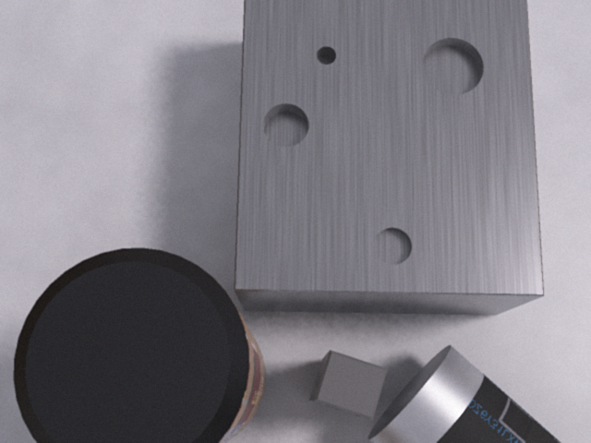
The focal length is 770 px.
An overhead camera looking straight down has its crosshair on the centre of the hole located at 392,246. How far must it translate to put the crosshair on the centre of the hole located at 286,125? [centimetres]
5.4
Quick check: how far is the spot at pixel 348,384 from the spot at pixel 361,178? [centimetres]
6.7
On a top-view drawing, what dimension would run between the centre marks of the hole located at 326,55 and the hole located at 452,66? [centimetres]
4.4
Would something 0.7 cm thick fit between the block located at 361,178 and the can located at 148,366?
No
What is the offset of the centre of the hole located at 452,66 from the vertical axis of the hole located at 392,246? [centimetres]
6.7
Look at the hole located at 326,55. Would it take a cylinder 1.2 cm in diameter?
No
